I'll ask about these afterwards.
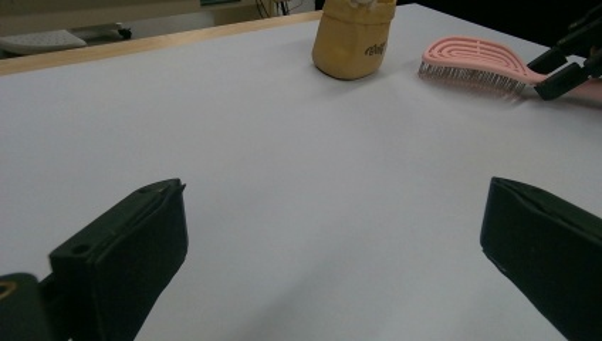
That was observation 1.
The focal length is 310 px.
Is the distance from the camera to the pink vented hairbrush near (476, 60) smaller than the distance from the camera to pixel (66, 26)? yes
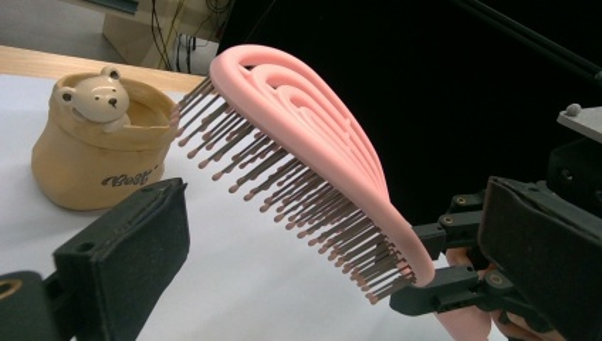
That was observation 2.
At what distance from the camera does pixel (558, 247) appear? 0.066 metres
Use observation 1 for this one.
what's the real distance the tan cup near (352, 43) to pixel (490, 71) 0.165 metres
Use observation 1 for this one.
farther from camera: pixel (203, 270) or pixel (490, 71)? pixel (490, 71)
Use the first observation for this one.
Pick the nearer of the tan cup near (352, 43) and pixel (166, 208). pixel (166, 208)
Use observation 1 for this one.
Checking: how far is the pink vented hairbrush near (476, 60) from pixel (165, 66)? 0.344 metres
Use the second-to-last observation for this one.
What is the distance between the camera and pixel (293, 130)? 0.263 metres
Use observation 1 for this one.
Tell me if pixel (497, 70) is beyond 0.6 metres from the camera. no
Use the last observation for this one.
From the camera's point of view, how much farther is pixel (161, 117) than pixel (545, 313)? 0.179 metres
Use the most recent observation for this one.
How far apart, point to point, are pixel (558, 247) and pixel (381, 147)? 1.187 metres
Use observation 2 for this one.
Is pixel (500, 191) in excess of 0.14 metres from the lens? no
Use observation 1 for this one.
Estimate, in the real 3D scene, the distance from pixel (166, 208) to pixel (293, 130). 0.193 metres
